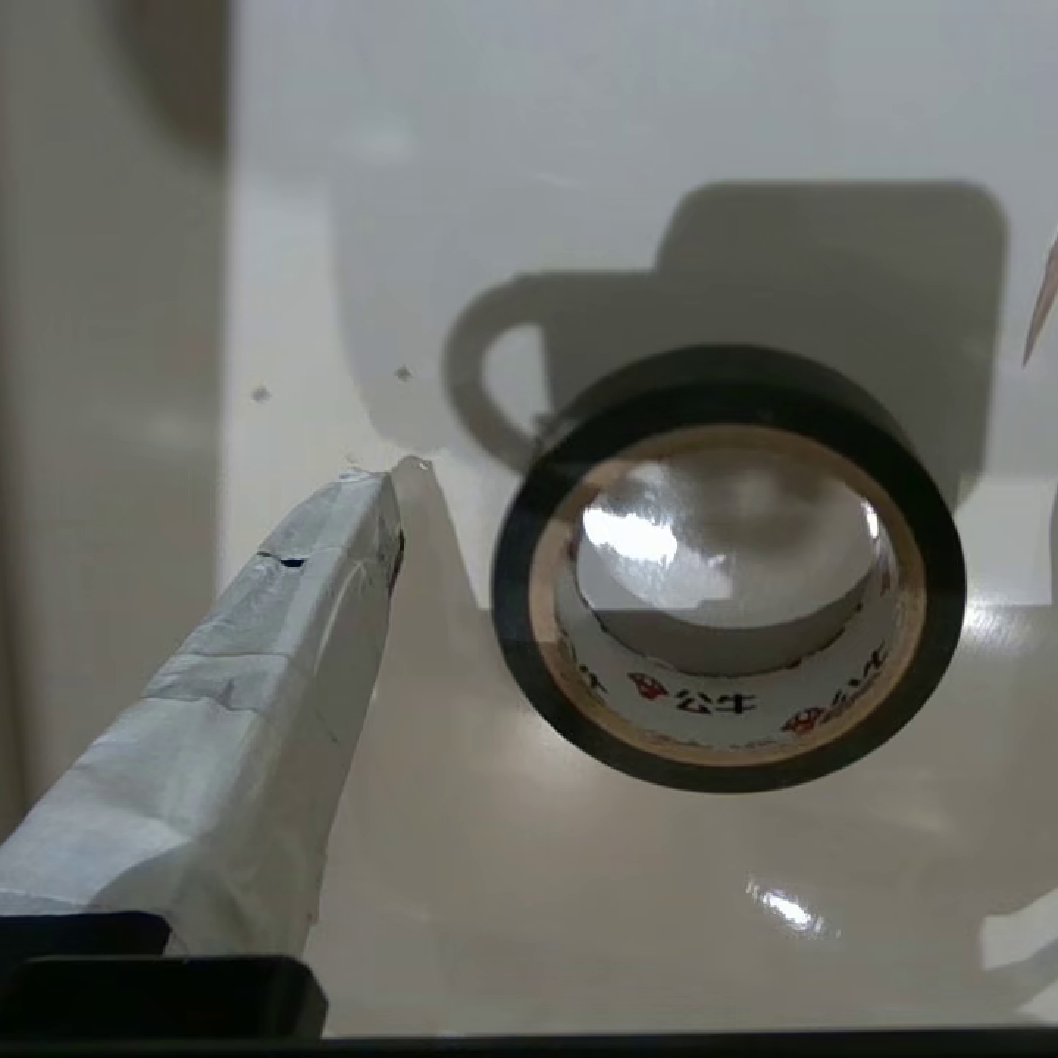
[INFO] the black tape roll near (698,732) width (real): 0.07m.
